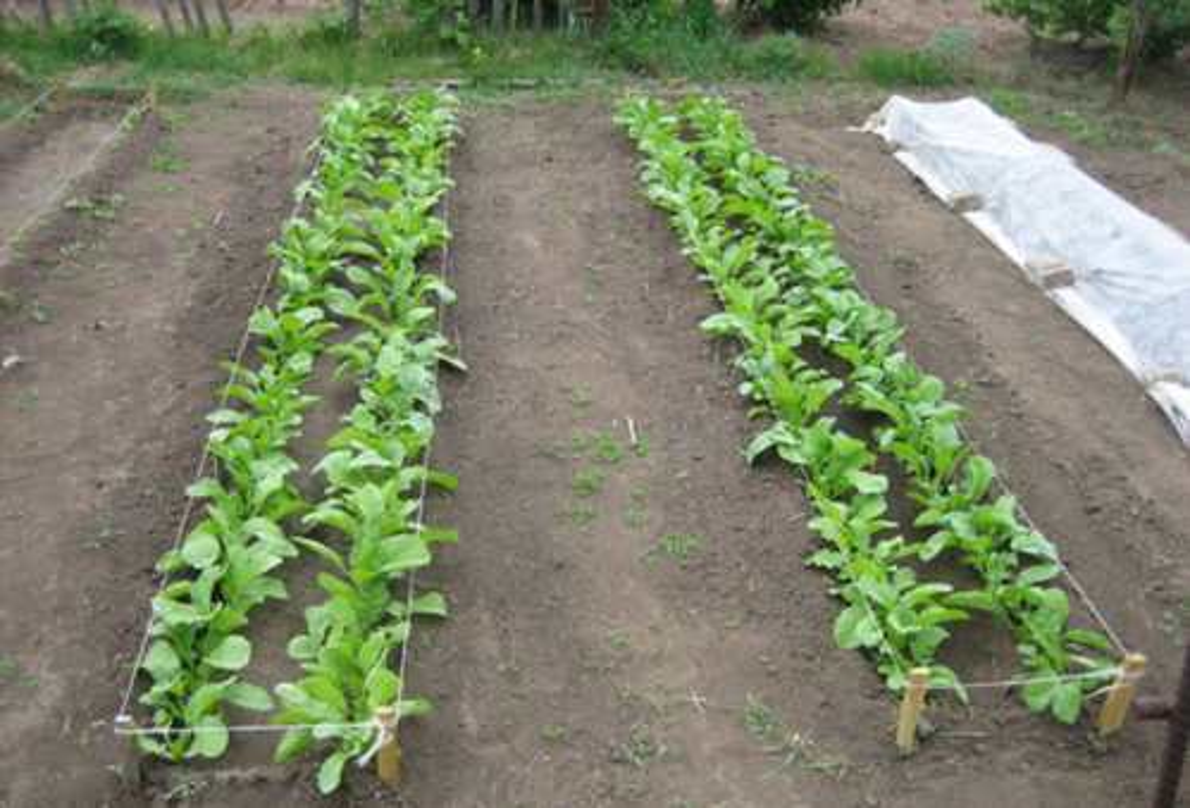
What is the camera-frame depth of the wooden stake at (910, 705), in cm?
403.5
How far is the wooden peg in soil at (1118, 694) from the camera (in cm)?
414.5
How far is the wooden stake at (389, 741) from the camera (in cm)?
385.4
